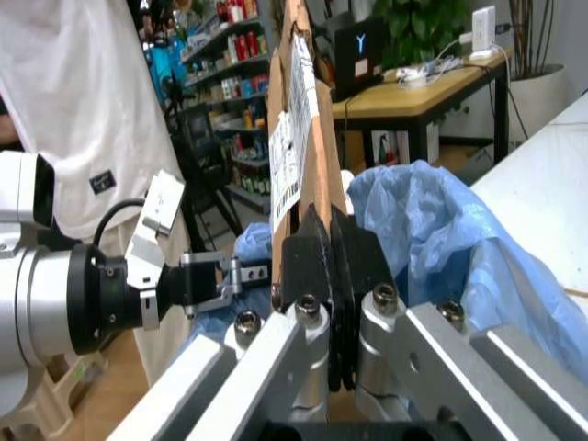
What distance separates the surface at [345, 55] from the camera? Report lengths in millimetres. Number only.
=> 1474
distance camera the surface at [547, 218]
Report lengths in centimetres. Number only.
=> 36.1
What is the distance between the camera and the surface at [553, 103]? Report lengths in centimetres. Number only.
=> 188.8
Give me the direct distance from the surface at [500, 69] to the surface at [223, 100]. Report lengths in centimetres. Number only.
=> 262.8
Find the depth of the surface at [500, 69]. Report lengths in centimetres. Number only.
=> 136.6
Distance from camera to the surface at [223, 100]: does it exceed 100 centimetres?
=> yes
